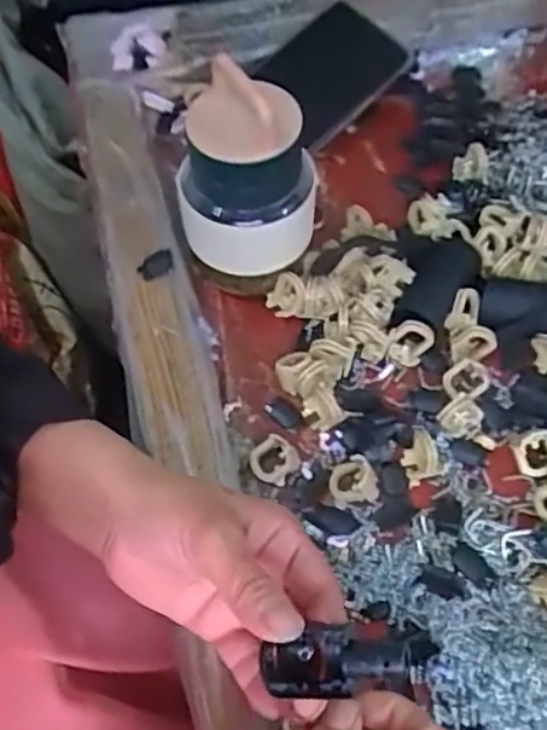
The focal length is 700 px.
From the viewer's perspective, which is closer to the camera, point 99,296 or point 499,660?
point 499,660

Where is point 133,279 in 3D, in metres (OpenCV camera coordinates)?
(-0.087, -0.053, 0.436)

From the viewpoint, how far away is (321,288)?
42.1cm

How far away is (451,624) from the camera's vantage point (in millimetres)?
325

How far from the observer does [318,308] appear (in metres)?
0.430

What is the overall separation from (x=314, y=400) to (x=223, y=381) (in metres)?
0.056

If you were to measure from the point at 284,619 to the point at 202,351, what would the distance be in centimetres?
19.6

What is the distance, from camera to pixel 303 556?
0.293 m

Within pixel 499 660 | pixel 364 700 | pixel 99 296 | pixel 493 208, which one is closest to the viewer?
pixel 364 700

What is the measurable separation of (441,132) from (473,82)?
0.072m

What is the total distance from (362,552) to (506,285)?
0.176 m

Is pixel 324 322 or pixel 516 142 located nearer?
pixel 324 322

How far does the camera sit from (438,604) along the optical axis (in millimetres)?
331

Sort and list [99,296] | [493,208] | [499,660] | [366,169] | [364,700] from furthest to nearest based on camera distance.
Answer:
[99,296], [366,169], [493,208], [499,660], [364,700]

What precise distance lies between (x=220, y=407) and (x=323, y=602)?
5.61 inches

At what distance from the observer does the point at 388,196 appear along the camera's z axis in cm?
48.5

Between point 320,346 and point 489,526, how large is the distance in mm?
133

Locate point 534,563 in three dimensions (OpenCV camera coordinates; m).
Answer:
(0.130, 0.099, 0.346)

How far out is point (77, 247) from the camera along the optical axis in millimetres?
862

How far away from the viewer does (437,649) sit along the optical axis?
322mm

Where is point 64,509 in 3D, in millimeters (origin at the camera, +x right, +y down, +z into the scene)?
(-94, 65, 311)

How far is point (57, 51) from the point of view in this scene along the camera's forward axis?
0.887 m

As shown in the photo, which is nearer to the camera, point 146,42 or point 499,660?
point 499,660
